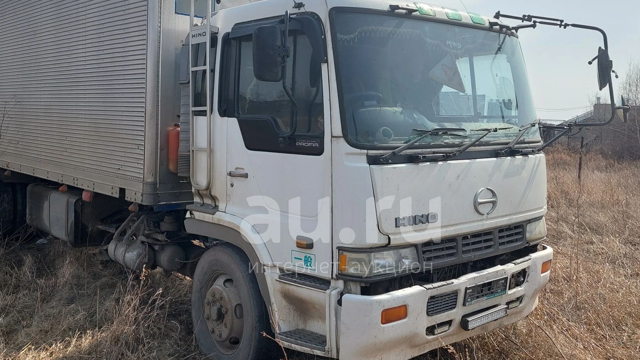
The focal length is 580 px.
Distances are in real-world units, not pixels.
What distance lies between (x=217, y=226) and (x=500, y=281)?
196 centimetres

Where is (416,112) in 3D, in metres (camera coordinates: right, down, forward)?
(0.57, -0.41, 3.49)

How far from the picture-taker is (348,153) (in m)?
3.25

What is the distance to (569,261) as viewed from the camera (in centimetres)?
607

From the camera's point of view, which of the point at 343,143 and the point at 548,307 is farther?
the point at 548,307

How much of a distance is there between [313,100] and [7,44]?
529 centimetres

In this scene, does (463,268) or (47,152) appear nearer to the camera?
(463,268)

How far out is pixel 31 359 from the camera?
4.24 metres

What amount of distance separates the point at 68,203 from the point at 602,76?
16.8 ft

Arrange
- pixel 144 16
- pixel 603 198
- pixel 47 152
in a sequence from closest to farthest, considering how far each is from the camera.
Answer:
pixel 144 16 < pixel 47 152 < pixel 603 198

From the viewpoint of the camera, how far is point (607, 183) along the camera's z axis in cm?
1181

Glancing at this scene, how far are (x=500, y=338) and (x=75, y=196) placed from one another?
4.37m

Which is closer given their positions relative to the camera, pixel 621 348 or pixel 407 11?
pixel 407 11

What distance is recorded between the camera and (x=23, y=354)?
432 centimetres

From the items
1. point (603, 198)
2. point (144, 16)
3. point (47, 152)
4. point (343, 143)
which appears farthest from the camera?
point (603, 198)

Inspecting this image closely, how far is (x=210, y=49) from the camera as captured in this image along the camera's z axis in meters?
4.13

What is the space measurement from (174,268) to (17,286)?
219cm

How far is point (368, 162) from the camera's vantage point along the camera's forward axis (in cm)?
323

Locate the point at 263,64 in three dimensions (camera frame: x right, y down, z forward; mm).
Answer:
(-333, -683, 3343)

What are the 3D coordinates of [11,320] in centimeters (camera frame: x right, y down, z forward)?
(-277, 126, 503)

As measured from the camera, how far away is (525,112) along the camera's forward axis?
4.21 m

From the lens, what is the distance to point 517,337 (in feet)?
14.7

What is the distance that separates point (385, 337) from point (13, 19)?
6.03 meters
